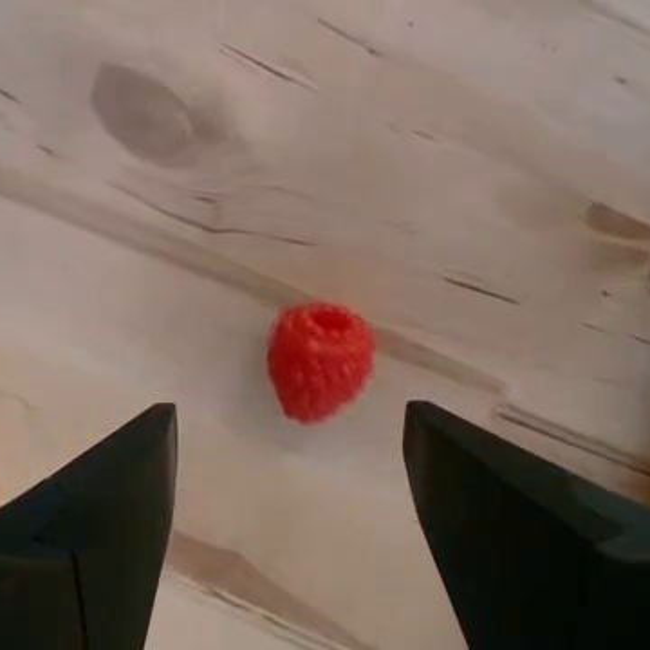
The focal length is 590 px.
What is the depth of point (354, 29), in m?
0.12
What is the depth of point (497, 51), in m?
0.12
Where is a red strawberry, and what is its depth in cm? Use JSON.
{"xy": [322, 351], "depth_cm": 12.4}
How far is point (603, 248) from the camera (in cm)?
12.7
